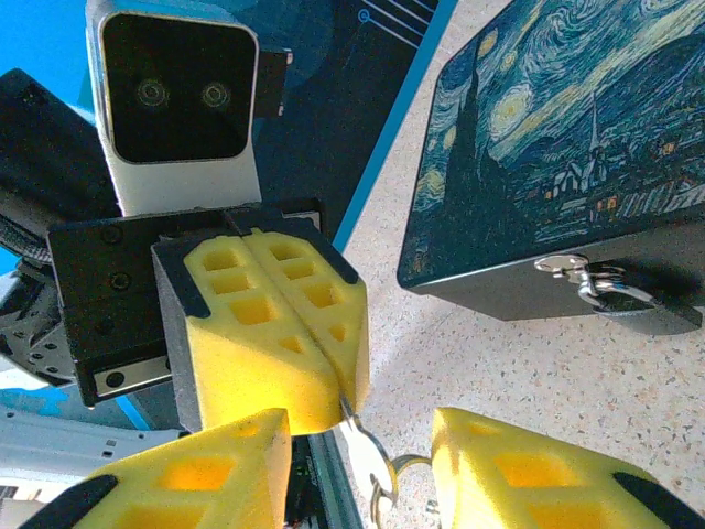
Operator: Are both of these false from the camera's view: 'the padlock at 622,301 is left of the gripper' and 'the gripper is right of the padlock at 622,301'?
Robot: Yes
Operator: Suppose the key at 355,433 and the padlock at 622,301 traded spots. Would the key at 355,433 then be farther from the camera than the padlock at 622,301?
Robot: Yes
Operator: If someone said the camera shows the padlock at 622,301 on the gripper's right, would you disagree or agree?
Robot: Agree
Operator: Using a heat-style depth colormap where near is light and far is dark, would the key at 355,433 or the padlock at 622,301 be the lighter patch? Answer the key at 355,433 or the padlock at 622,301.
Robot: The key
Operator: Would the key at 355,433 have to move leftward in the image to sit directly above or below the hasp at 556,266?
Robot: No
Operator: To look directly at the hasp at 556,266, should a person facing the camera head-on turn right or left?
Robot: Left
